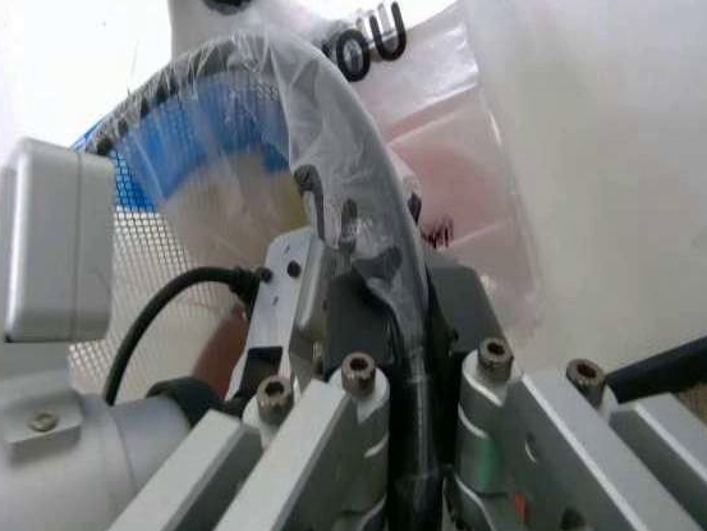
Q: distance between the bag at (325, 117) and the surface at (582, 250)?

38.8 cm

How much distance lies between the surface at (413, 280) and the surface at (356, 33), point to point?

25.0 cm

